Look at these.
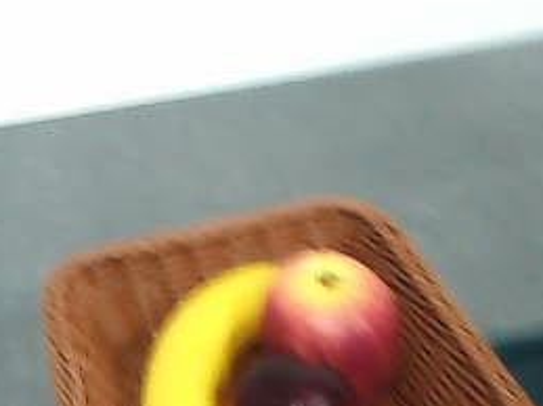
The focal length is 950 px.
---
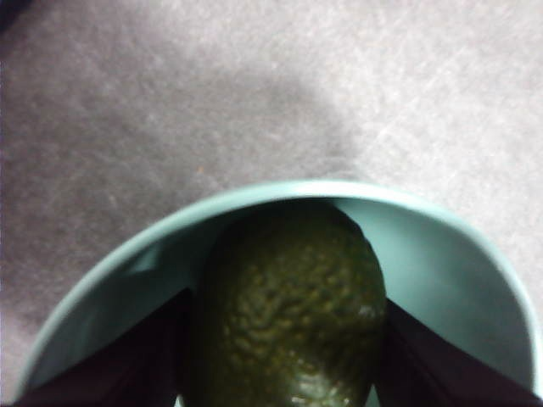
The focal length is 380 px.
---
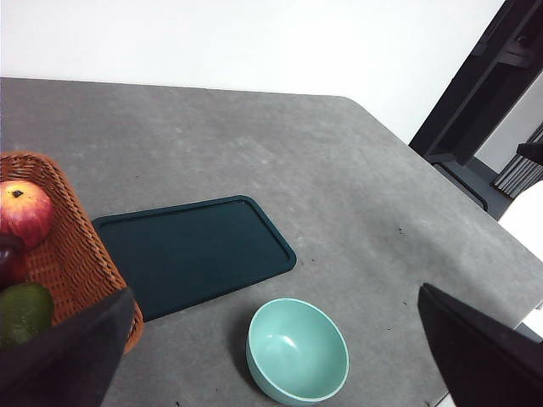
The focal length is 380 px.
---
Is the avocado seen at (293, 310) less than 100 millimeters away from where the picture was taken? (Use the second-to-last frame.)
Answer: yep
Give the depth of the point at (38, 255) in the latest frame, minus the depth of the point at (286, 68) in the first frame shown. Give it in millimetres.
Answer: -386
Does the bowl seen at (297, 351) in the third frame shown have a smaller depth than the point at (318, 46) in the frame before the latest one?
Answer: nope
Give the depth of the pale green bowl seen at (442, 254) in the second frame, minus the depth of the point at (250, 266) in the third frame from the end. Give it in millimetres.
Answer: -392
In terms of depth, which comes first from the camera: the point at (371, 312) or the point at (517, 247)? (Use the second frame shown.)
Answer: point at (371, 312)
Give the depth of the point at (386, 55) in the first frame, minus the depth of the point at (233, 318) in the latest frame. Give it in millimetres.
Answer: 353
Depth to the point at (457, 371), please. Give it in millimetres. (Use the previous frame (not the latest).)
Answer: 74
